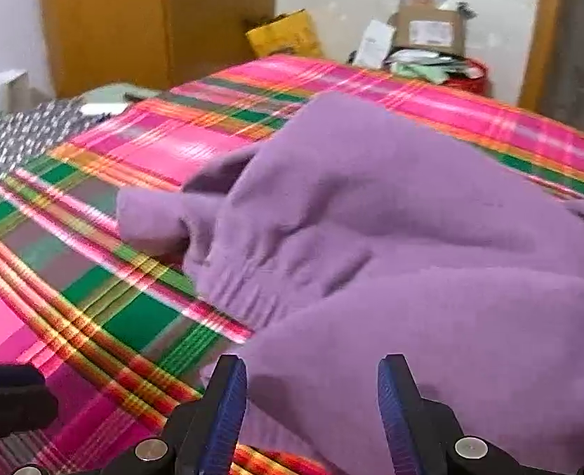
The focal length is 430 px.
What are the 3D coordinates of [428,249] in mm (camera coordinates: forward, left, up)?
(206, -67, -5)

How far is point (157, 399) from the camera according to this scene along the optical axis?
199 millimetres

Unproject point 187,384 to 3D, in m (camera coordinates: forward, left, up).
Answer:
(0.206, 0.054, -0.073)

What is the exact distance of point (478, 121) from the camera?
0.49 meters

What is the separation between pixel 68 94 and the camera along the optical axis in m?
1.41

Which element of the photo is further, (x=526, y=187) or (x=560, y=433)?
(x=526, y=187)

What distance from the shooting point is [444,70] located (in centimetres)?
111.4

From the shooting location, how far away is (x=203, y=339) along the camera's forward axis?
0.23 meters

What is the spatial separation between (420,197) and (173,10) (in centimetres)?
121.9

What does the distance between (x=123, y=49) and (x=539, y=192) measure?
1.36 m

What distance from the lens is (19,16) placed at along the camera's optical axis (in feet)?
4.48

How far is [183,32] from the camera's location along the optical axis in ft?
3.94

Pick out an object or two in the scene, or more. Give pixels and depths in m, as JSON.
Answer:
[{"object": "crumpled purple garment", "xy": [459, 277], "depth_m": 0.169}]

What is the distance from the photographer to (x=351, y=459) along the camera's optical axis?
141 mm

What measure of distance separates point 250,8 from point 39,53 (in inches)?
37.49

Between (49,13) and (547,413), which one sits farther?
(49,13)

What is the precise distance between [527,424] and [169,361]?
0.581 feet

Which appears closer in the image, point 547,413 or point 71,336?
point 547,413
